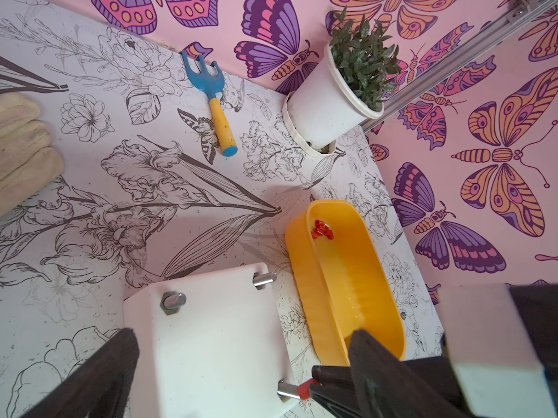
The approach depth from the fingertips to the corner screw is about 0.04 m.
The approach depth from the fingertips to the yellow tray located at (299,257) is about 0.23 m.
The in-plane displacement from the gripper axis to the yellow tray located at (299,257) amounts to 0.08 m right and 0.14 m down.
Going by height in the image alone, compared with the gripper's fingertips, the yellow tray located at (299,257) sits higher.
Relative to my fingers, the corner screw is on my right.
